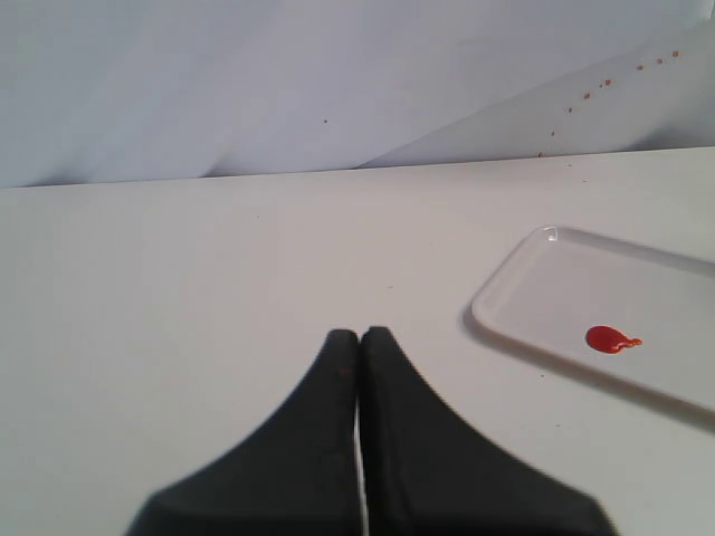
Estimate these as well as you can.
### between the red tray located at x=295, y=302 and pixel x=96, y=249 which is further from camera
Can't see any red tray

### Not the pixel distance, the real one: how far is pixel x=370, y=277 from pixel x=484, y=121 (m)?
0.310

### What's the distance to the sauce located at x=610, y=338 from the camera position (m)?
0.406

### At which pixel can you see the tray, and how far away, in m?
x=535, y=294, 0.459 meters

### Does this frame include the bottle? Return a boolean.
False

